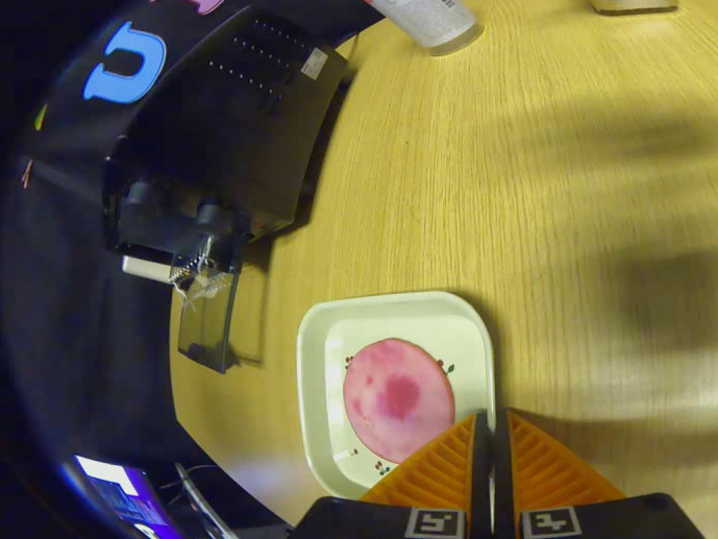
A straight line from the round wooden table at [648, 207] to the food at [397, 399] would be 0.173 metres long.
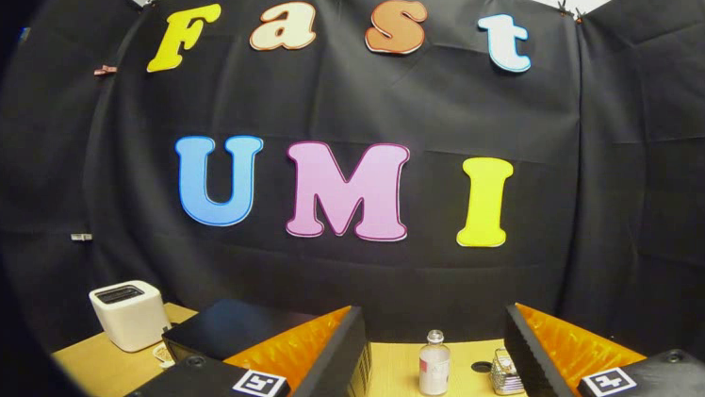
A straight line from the bottle at [434, 365] to the spot at [349, 3] would be 1.185 metres long.
